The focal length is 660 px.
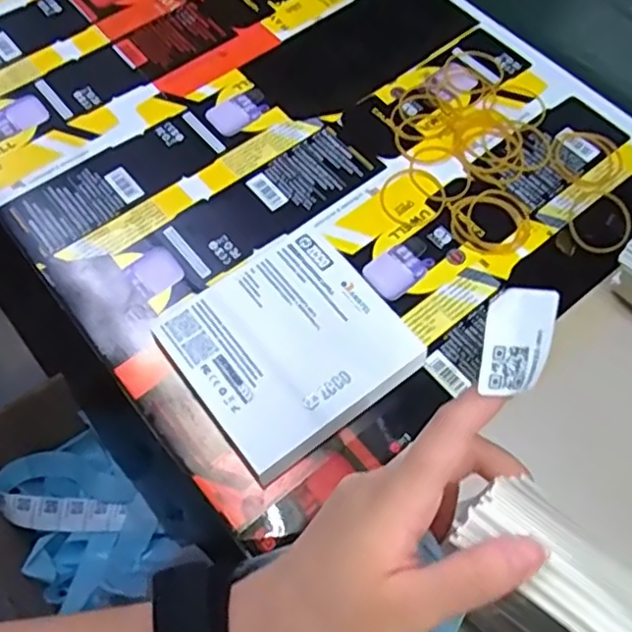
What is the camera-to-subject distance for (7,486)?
2.884ft

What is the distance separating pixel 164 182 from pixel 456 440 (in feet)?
0.998

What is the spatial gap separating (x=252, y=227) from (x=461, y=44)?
236 millimetres

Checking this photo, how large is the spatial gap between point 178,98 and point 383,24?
17.8 cm

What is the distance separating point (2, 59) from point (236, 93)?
0.191m

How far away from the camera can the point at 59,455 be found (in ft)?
3.001

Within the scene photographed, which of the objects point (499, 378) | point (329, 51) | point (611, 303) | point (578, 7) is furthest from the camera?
point (578, 7)

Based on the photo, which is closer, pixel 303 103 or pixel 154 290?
pixel 154 290

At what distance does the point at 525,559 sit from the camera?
0.221 meters

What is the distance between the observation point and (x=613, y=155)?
18.50 inches

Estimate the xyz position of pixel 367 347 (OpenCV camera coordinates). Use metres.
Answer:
(0.030, 0.018, 0.382)

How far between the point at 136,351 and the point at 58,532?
1.776 feet

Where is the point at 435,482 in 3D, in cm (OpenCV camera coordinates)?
(4.2, 5.9, 23.4)

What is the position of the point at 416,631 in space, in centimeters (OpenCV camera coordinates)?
(3.3, 10.5, 21.9)

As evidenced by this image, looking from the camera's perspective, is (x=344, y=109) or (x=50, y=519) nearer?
(x=344, y=109)

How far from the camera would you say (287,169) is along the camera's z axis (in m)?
0.465

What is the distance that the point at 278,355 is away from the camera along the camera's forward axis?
379mm

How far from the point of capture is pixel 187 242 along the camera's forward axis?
0.435m

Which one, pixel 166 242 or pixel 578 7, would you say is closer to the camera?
pixel 166 242

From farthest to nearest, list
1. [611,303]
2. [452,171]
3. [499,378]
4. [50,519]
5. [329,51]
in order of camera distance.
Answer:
[50,519] → [329,51] → [452,171] → [611,303] → [499,378]

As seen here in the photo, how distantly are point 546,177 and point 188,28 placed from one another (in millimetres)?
303

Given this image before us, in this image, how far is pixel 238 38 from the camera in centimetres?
52.7

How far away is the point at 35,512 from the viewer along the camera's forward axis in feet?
2.752
